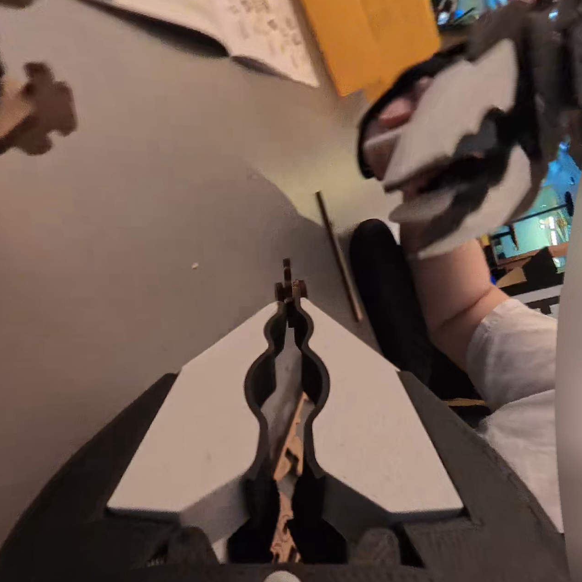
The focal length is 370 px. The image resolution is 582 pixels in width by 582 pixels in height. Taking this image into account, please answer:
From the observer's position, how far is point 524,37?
19.3 cm

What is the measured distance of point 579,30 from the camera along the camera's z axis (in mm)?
212

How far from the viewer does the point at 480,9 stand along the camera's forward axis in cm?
450.9

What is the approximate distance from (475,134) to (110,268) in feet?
0.499

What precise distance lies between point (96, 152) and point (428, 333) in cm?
38.1

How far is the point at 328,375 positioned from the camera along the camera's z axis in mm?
93

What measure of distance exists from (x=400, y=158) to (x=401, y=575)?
0.138 m

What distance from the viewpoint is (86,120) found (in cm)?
13.2

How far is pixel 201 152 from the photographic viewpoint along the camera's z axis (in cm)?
18.3

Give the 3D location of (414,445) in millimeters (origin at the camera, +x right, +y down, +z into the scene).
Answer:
(25, 32, 72)

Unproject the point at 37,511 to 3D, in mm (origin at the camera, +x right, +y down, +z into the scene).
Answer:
(-44, 39, 60)

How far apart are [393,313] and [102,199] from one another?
0.256m

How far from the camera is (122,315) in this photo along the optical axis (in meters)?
0.118

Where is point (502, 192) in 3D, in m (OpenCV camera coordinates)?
(0.100, -0.044, 0.182)

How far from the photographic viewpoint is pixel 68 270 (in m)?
0.108

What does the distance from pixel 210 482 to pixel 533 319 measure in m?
0.441

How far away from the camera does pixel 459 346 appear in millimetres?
439

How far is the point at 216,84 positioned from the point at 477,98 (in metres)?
0.129
